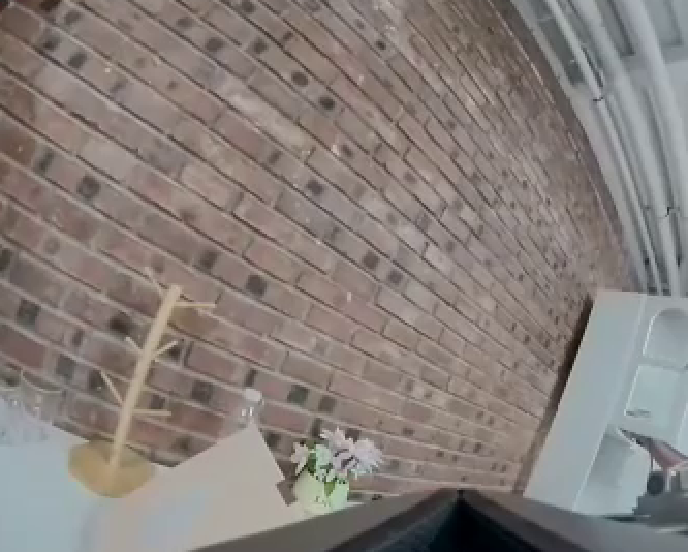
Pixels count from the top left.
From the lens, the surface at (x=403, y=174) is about 0.810 meters away.
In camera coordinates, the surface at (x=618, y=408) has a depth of 0.860 meters.
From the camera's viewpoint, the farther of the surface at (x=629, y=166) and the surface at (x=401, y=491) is the surface at (x=629, y=166).
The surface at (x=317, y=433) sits 0.712 meters from the camera.
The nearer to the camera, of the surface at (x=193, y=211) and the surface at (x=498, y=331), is the surface at (x=193, y=211).
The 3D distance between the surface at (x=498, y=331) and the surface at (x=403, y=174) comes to 0.621 meters.
